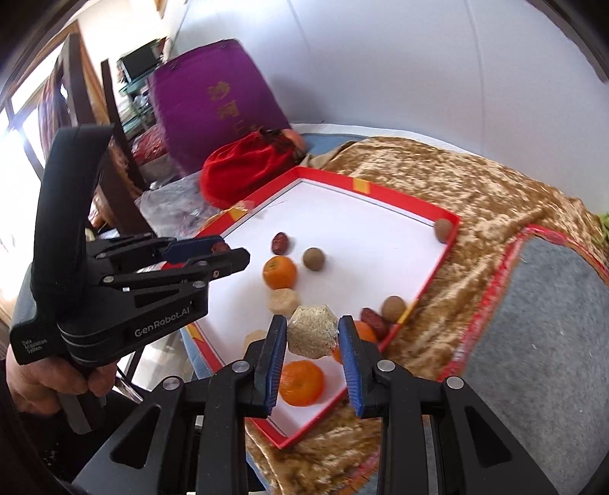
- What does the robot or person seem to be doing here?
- A gripper is picking up or placing a pale, lumpy item over a tray of fruit and other small round items.
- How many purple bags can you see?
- One
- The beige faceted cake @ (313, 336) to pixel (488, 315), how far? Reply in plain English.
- approx 0.158 m
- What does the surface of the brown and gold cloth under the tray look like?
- Mottled, like crushed velvet
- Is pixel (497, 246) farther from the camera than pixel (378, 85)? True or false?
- False
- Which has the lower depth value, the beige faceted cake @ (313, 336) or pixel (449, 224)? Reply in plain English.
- Going with the beige faceted cake @ (313, 336).
